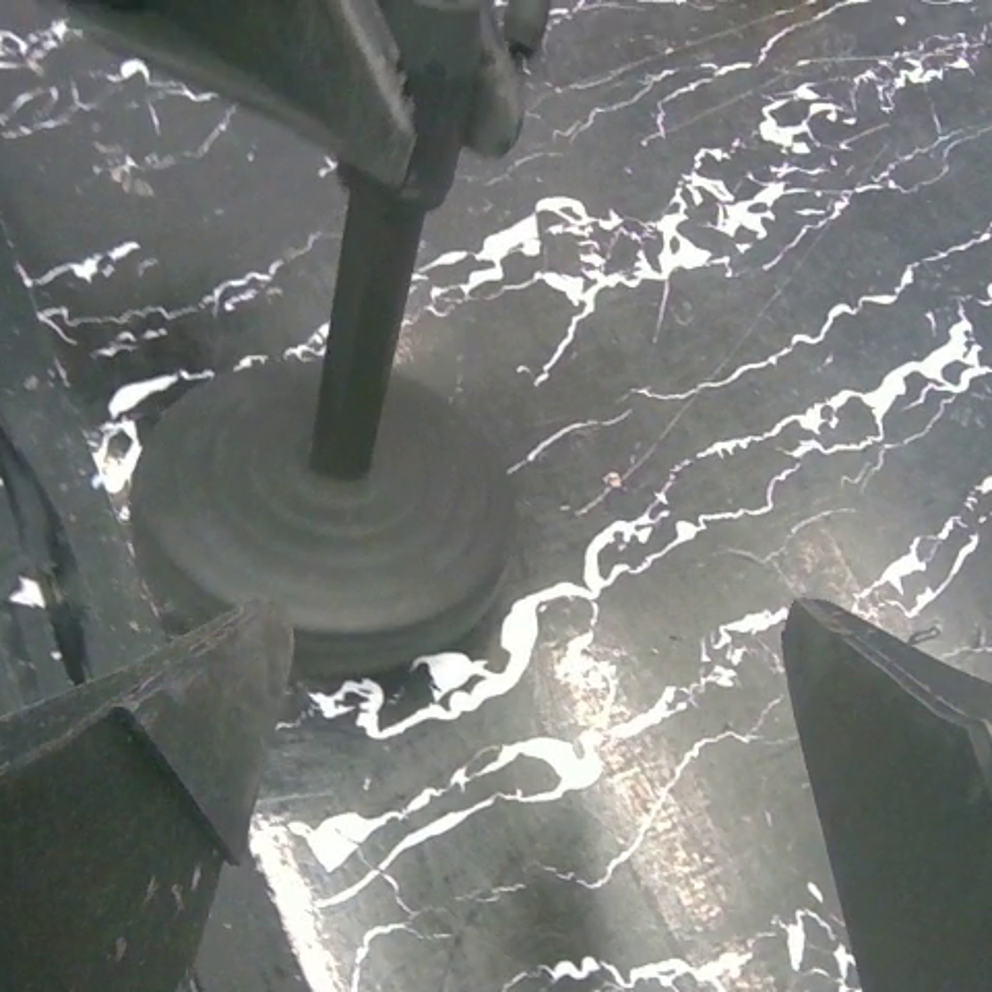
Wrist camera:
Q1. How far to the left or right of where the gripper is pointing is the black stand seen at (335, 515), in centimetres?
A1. left: 5.7

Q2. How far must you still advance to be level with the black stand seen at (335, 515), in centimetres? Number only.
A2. 8.0

